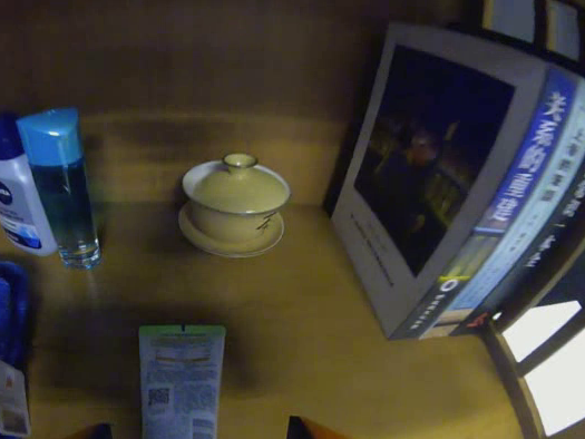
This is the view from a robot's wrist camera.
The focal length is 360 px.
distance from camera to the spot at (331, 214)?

Measured from the camera, the spot at (331, 214) is 38.5 centimeters away.

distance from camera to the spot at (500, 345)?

Measured from the camera, the spot at (500, 345) is 26.2 centimeters away.

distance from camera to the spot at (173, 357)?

Measured from the camera, the spot at (173, 357) is 19.0 centimeters away.

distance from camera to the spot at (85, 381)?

Measured from the camera, the spot at (85, 381) is 17.7 centimeters away.

